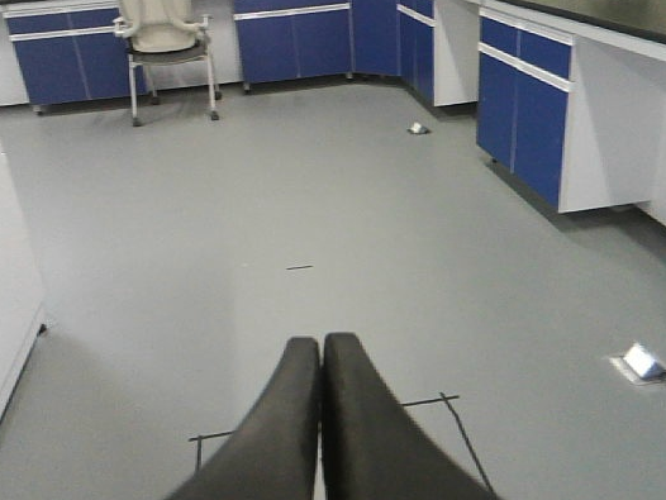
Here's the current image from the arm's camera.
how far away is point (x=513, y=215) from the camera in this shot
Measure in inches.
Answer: 93.1 inches
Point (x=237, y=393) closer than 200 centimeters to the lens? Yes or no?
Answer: yes
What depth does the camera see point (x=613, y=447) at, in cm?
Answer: 136.8 centimeters
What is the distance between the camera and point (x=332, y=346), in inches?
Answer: 4.4 inches
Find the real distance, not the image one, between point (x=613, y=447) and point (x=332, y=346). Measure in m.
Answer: 1.445 meters
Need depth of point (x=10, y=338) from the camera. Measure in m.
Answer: 1.634 meters
